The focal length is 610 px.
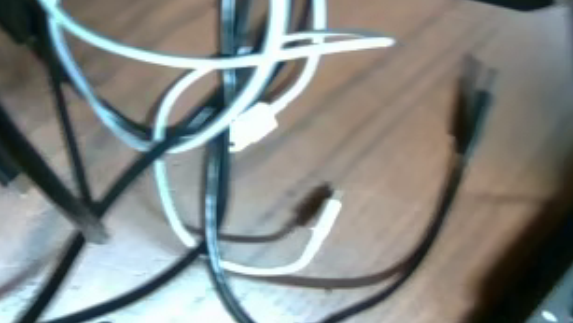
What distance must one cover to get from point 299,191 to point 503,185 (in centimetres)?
12.3

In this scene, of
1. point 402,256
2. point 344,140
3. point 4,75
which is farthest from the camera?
point 402,256

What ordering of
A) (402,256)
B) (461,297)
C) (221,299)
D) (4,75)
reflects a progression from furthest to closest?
1. (461,297)
2. (402,256)
3. (221,299)
4. (4,75)

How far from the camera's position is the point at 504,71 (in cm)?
33.3

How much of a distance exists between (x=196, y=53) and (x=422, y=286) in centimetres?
16.5

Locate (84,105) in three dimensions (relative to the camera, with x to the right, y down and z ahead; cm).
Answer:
(-7.9, -2.2, 23.0)

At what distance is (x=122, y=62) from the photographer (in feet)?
0.773

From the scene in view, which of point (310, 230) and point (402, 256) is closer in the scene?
point (310, 230)

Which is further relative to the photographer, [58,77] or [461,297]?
[461,297]

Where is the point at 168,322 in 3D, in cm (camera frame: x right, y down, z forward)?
(-5.0, 6.8, 25.4)

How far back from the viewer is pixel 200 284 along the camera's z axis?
0.853ft

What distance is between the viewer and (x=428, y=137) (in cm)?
31.2

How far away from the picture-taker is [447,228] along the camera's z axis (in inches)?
12.68

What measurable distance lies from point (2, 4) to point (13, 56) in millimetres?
19

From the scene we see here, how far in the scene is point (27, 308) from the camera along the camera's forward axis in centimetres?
22.5

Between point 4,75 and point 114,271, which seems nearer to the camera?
point 4,75

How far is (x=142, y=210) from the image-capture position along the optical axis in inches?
9.62

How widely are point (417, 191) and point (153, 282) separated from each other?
139mm

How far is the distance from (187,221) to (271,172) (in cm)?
4.4

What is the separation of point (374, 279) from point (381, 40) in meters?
0.115

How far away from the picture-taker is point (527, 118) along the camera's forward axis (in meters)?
0.344

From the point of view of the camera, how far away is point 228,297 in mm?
264

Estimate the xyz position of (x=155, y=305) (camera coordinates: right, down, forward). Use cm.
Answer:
(-5.5, 6.0, 25.1)
